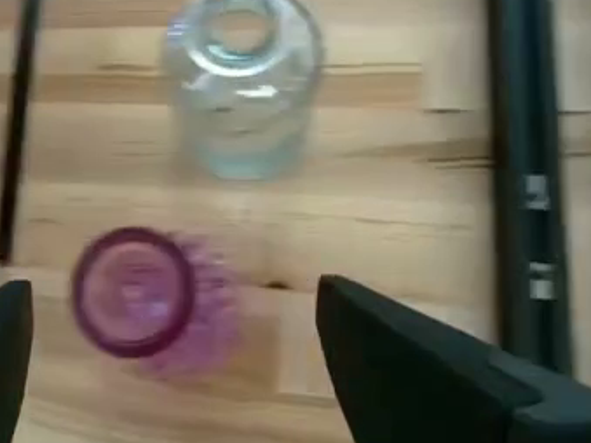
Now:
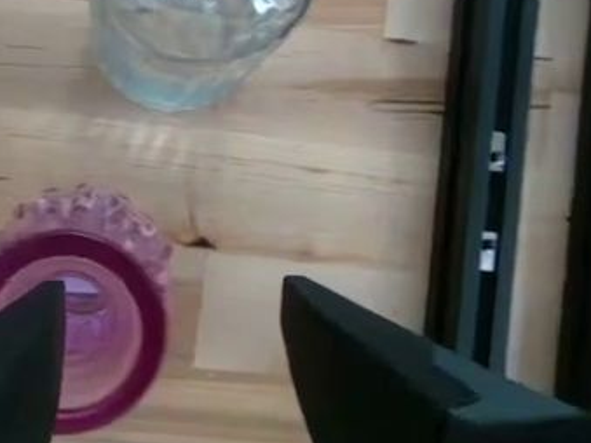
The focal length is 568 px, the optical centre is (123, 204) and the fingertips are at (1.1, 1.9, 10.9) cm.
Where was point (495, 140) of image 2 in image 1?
[532, 182]
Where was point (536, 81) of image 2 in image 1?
[571, 131]
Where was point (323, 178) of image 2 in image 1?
[385, 228]
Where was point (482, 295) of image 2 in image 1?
[539, 322]
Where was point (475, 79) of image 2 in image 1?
[507, 133]
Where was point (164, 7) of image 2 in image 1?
[209, 96]
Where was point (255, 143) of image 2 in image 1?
[321, 202]
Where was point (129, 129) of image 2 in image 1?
[215, 196]
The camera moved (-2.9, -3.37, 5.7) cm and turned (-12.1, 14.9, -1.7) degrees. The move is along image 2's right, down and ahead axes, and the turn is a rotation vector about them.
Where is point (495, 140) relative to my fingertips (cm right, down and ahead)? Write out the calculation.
In image 1: (532, 182)
Lens distortion: small
Without the rotation = (532, 182) rotated by (12.1, -14.9, 1.7) degrees = (349, 79)
Disparity in x = 349 − 495 = -146 px
Pixels from centre = 349 − 123 = 226 px
Depth = (focal length × move right − pixels from centre × move ahead) ÷ disparity = (568 × (-2.9) − 226 × 5.7) ÷ (-146) = (-1647.2 − 1288.2) ÷ (-146) = -2935.4 ÷ (-146) = 20.1 cm
Right of the camera = (x − centre x) × depth ÷ focal length = (495 − 123) × 20.1 ÷ 568 = 13.2 cm
Down from the camera = (y − centre y) × depth ÷ focal length = (140 − 204) × 20.1 ÷ 568 = -2.3 cm
Offset = (right, down, depth) − fingertips = (13.2, -2.3, 20.1) − (1.1, 1.9, 10.9) = (12.1, -4.2, 9.2) cm
Would the fingertips close on that exact spot? no
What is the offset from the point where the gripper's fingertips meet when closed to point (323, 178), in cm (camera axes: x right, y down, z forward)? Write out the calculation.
In image 1: (385, 228)
Lens distortion: small
Without the rotation = (385, 228) rotated by (12.1, -14.9, 1.7) degrees = (224, 115)
Disparity in x = 224 − 323 = -99 px
Pixels from centre = 224 − 123 = 101 px
Depth = (focal length × move right − pixels from centre × move ahead) ÷ disparity = (568 × (-2.9) − 101 × 5.7) ÷ (-99) = (-1647.2 − 575.7) ÷ (-99) = -2222.9 ÷ (-99) = 22.5 cm
Right of the camera = (x − centre x) × depth ÷ focal length = (323 − 123) × 22.5 ÷ 568 = 7.9 cm
Down from the camera = (y − centre y) × depth ÷ focal length = (178 − 204) × 22.5 ÷ 568 = -1.0 cm
Offset = (right, down, depth) − fingertips = (7.9, -1.0, 22.5) − (1.1, 1.9, 10.9) = (6.8, -2.9, 11.6) cm
Would the fingertips close on that exact spot? no
